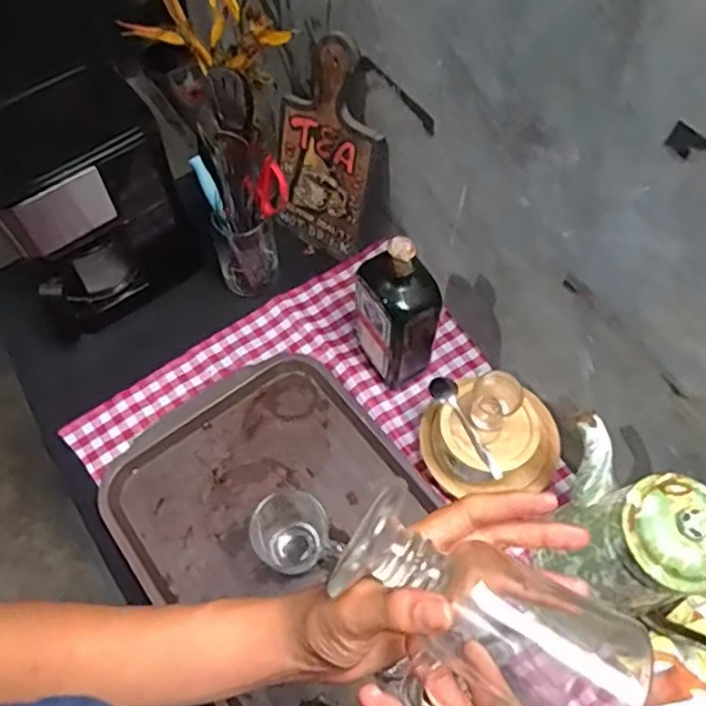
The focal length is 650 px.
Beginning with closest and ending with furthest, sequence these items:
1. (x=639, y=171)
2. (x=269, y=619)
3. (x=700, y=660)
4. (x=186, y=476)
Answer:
(x=269, y=619), (x=639, y=171), (x=700, y=660), (x=186, y=476)

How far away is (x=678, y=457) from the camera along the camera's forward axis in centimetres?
60.8

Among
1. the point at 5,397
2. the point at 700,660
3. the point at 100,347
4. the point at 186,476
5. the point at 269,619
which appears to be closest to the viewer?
the point at 269,619

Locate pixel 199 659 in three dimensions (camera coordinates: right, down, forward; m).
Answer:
(-0.084, 0.168, 0.355)

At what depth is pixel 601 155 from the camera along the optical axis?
490 millimetres

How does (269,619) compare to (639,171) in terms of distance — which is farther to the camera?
(639,171)

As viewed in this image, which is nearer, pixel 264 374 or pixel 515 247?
pixel 515 247

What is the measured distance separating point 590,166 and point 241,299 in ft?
1.695

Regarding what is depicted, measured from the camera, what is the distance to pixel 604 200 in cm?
51.8

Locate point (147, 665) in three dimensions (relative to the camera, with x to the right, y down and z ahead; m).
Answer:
(-0.113, 0.172, 0.356)

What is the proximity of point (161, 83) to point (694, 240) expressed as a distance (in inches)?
96.76

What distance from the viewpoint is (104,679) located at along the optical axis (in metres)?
0.355

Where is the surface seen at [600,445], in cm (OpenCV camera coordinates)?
(22.4, 8.3, 58.5)

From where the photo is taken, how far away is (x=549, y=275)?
0.643 metres

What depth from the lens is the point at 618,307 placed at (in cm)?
57.8

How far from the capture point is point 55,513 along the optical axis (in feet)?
4.980

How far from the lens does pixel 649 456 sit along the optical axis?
63.7 cm

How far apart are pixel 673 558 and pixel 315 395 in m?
0.437

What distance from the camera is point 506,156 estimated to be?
596 millimetres

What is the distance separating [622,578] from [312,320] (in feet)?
1.584

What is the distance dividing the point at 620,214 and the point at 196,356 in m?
0.540

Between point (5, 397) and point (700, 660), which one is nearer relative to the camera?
point (700, 660)

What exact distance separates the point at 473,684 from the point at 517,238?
44.4 cm
